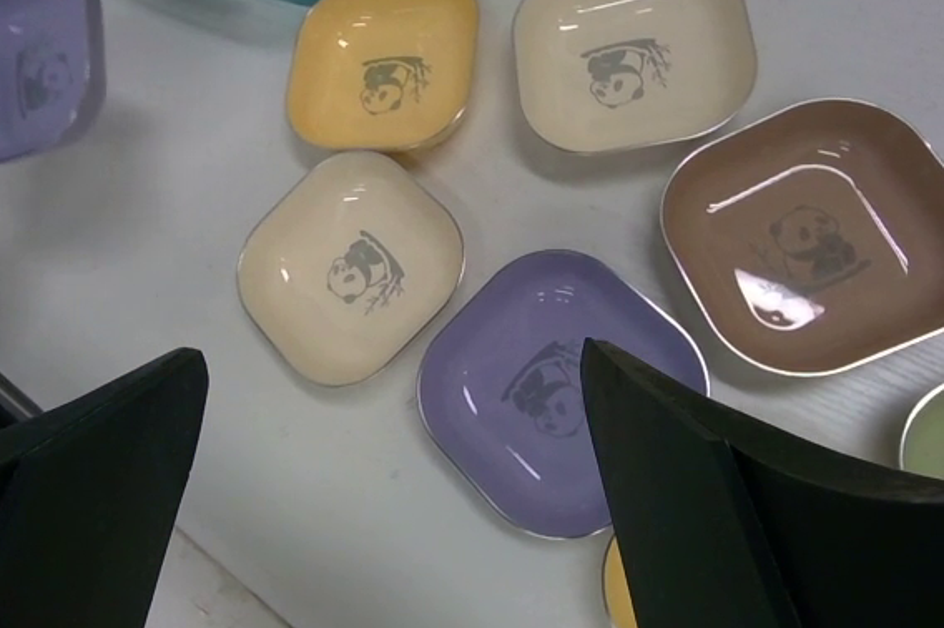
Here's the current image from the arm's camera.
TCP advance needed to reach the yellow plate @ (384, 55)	0.375m
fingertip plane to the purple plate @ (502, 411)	0.114m
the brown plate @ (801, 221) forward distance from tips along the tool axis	0.187m
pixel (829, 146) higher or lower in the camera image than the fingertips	Higher
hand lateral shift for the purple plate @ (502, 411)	Right 0.059m
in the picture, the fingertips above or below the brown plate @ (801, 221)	Below
